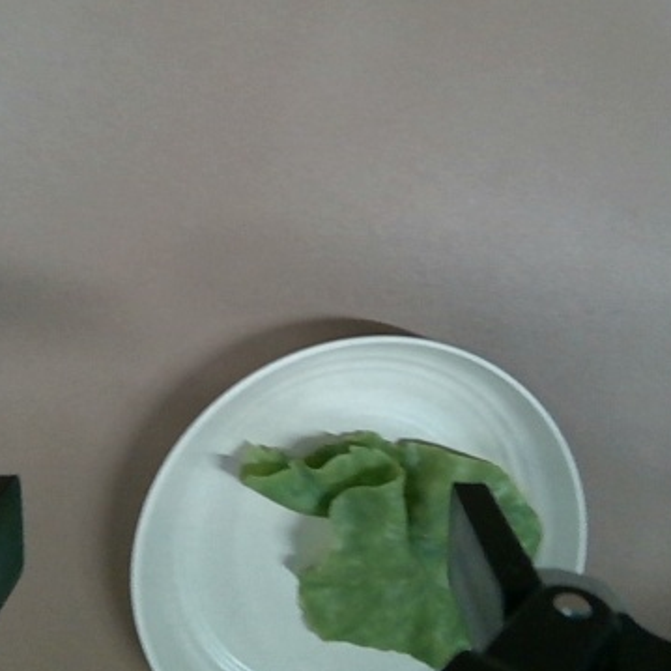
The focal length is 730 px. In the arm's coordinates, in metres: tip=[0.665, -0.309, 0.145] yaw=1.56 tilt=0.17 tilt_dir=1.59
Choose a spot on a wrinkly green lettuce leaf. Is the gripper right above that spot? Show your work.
Wrinkly green lettuce leaf: at (378, 591)
Where the gripper would land: (199, 363)
Gap right in the image ≈ 0.074 m
Gap up in the image ≈ -0.104 m
Image right, in the arm's axes = (cos(yaw), sin(yaw)) = (cos(1.56), sin(1.56)) = (0.011, 1.000)
Image up, in the arm's axes = (-sin(yaw), cos(yaw)) = (-1.000, 0.011)
Move = gap right × image right + gap up × image up = 0.074 × (0.011, 1.000) + (-0.104) × (-1.000, 0.011) = (0.105, 0.073) m
Goal = tip + move = (0.665, -0.309) + (0.105, 0.073) = (0.770, -0.236) m
Length of the move = √(0.105² + 0.073²) = 0.128 m
Lined up (within 0.02 m)? 0.128 ≥ 0.02, so no
